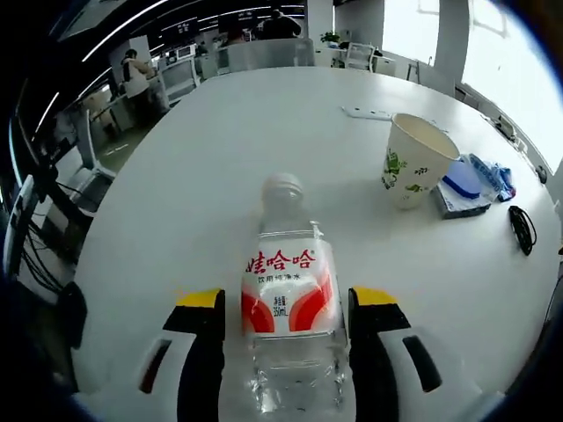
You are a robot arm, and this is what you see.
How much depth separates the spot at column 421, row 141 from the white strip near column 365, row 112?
166 millimeters
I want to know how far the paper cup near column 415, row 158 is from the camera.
117 millimeters
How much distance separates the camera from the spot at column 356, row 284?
128 millimeters
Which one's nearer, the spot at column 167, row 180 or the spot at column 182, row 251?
The spot at column 182, row 251
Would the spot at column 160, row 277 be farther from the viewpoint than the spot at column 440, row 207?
No
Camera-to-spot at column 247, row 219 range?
169 millimeters
